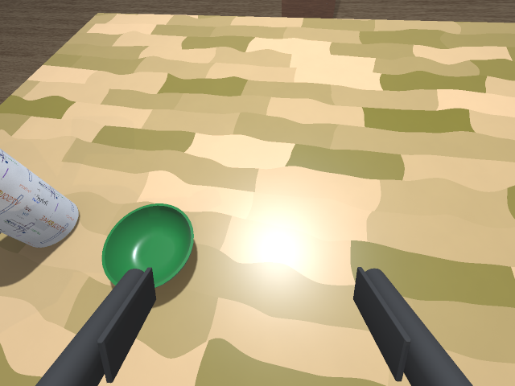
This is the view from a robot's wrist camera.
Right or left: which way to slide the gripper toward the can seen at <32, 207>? Left
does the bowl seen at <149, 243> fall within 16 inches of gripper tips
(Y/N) Y
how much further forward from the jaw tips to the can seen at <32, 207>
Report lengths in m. Around 0.160 metres
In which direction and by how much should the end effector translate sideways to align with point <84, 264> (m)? Left 0.198 metres
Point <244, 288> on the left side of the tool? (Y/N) Y
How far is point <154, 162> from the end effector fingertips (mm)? Around 314 millimetres
